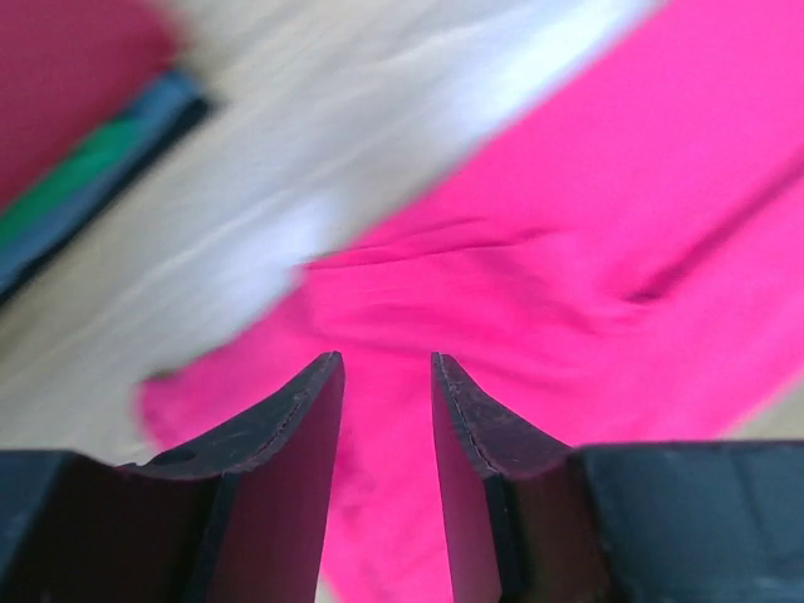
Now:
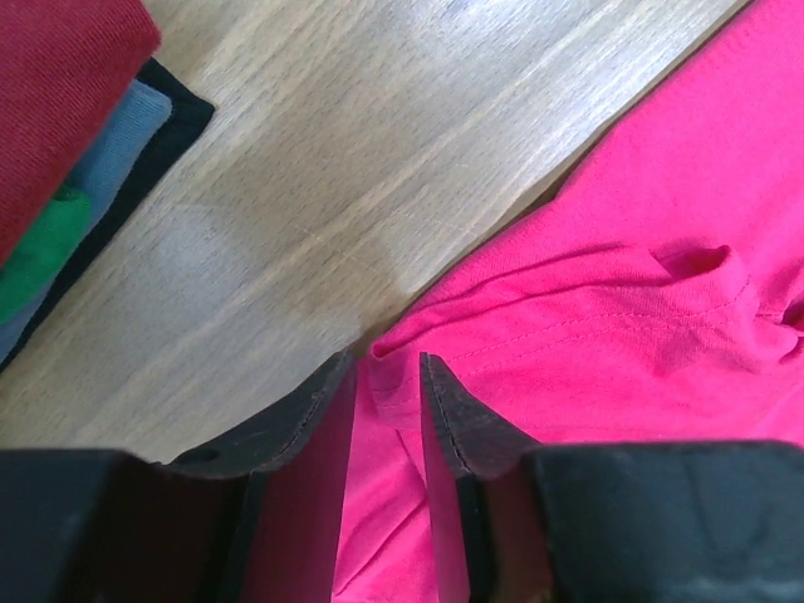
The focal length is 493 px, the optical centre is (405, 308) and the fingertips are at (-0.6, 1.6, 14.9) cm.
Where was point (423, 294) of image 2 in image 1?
[354, 245]
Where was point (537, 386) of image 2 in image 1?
[430, 326]
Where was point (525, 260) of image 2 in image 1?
[425, 224]
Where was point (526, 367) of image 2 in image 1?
[423, 311]
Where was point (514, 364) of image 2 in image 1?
[413, 308]
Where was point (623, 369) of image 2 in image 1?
[500, 322]
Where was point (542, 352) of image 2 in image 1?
[435, 299]
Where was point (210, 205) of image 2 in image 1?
[208, 168]
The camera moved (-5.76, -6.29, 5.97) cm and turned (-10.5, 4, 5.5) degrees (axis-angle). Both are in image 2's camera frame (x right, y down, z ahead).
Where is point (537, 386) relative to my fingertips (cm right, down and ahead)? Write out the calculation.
Same point in image 1: (430, 326)
Lens distortion: small
With the camera's turn undone = (430, 326) rotated by (10.5, -4, -5.5) degrees = (393, 234)
Shift in y = 234 − 386 = -152 px
Pixels from centre = 234 − 308 = -74 px
Depth = (focal length × move down − pixels from centre × move ahead) / shift = (493 × (-6.29) − (-74) × 5.97) / (-152) = (-3100.97 − (-441.78)) / (-152) = -2659.19 / (-152) = 17.5 cm
Right of the camera = (x − centre x) × depth / focal length = (537 − 405) × 17.5 / 493 = 4.7 cm
Down from the camera = (y − centre y) × depth / focal length = (386 − 308) × 17.5 / 493 = 2.8 cm
Offset = (right, down, depth) − fingertips = (4.7, 2.8, 17.5) − (-0.6, 1.6, 14.9) = (5.3, 1.2, 2.6) cm
If I closed now, would that point be between the fingertips? no
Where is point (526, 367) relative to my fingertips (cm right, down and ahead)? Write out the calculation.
Same point in image 1: (423, 311)
Lens distortion: small
With the camera's turn undone = (423, 311) rotated by (10.5, -4, -5.5) degrees = (384, 220)
Shift in y = 220 − 367 = -147 px
Pixels from centre = 220 − 308 = -88 px
Depth = (focal length × move down − pixels from centre × move ahead) / shift = (493 × (-6.29) − (-88) × 5.97) / (-147) = (-3100.97 − (-525.36)) / (-147) = -2575.61 / (-147) = 17.5 cm
Right of the camera = (x − centre x) × depth / focal length = (526 − 405) × 17.5 / 493 = 4.3 cm
Down from the camera = (y − centre y) × depth / focal length = (367 − 308) × 17.5 / 493 = 2.1 cm
Offset = (right, down, depth) − fingertips = (4.3, 2.1, 17.5) − (-0.6, 1.6, 14.9) = (4.9, 0.5, 2.6) cm
If I closed now, would that point be between the fingertips? no
